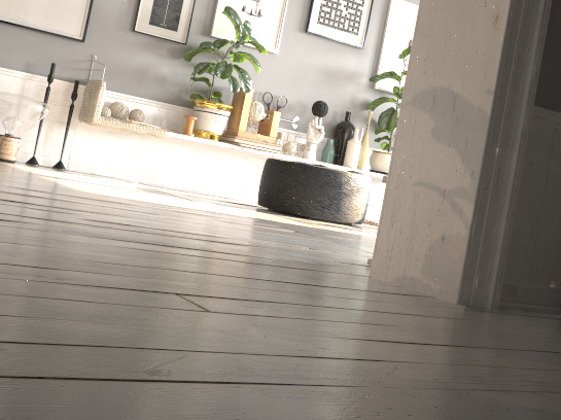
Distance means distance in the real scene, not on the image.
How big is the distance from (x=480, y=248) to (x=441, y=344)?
0.78 meters

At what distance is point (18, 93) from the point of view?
20.4 feet

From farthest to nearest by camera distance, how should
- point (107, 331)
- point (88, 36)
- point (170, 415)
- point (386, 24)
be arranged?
point (386, 24) → point (88, 36) → point (107, 331) → point (170, 415)

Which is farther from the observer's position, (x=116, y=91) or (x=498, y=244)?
(x=116, y=91)

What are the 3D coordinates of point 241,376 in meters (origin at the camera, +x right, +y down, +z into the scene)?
(-0.05, 0.22, 1.24)

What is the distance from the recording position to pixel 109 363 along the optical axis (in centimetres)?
119

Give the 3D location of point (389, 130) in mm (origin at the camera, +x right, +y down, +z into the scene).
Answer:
(888, -647, 7363)

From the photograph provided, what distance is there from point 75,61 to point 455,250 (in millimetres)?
4435

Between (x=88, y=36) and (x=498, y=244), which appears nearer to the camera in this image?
(x=498, y=244)

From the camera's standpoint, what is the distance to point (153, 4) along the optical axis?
259 inches

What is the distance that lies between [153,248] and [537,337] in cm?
105

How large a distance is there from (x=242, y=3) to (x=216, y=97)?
801 millimetres

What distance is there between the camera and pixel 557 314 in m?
2.73

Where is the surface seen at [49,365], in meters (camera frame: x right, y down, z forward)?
(-0.27, 0.18, 1.13)

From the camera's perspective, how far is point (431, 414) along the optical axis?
1208 millimetres

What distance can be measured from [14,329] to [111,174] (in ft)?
17.7

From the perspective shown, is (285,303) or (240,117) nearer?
(285,303)

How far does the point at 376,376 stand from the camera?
1.39 m

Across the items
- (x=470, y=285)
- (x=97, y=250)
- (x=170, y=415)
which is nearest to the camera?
(x=170, y=415)

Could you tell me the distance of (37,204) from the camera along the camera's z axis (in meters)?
3.28

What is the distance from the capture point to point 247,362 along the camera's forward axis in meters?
1.33

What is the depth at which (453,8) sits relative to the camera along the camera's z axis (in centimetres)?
268

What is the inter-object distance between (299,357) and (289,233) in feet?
9.15
